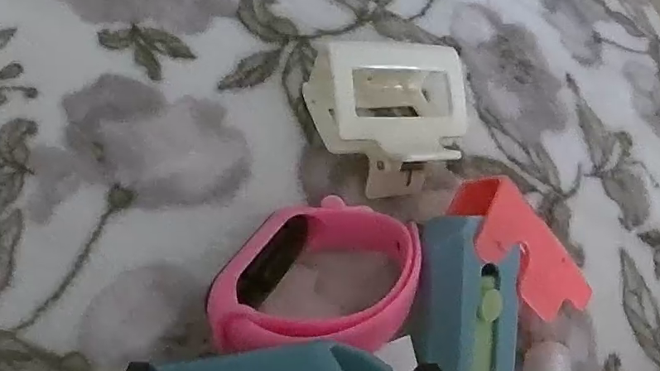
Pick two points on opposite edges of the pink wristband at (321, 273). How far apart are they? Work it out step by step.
Actual size ~ 5.5 cm
Edges: (217, 274), (419, 273)
Size in pixels = sqrt((419 - 217)**2 + (274 - 273)**2) = 202 px
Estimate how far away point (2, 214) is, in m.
0.147
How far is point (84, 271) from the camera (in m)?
0.149
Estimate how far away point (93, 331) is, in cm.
14.5
